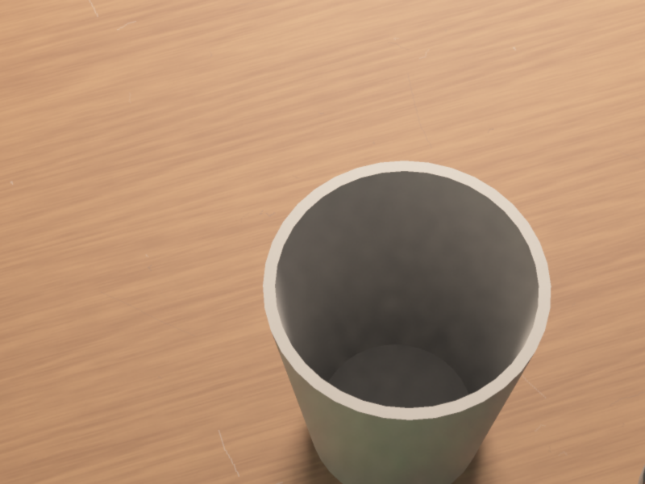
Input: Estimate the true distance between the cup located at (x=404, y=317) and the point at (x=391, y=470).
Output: 56 millimeters
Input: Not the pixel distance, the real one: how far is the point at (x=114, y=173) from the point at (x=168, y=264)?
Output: 37 millimeters
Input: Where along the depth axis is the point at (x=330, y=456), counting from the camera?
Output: 512 millimeters
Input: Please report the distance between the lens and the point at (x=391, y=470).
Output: 497 millimeters
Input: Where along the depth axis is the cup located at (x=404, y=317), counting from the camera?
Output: 536 millimeters
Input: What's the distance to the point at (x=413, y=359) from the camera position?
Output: 547 millimeters
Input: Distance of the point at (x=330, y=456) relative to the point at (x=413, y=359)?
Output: 49 millimeters
